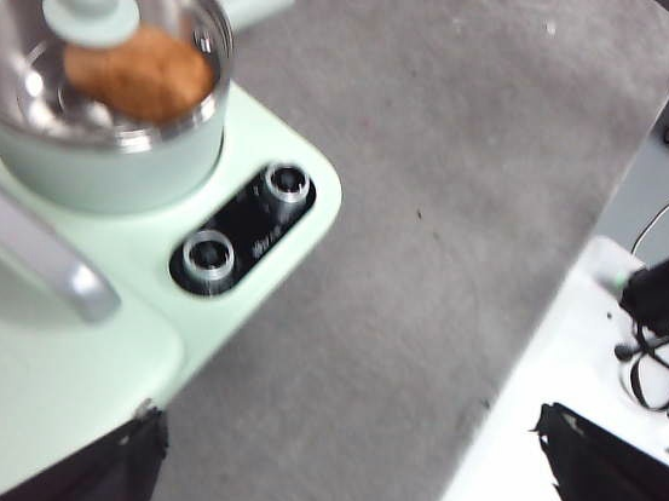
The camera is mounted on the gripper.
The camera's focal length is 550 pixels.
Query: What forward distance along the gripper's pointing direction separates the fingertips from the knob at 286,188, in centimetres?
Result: ~30.0 centimetres
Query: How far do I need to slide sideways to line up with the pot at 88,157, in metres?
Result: Left 0.149 metres
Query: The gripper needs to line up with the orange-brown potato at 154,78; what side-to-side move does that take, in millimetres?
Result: Left 123 millimetres
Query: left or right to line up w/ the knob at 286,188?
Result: Left
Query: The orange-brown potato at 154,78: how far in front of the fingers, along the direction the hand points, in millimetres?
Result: ~254 millimetres
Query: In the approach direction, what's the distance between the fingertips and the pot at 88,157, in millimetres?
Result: ~208 millimetres
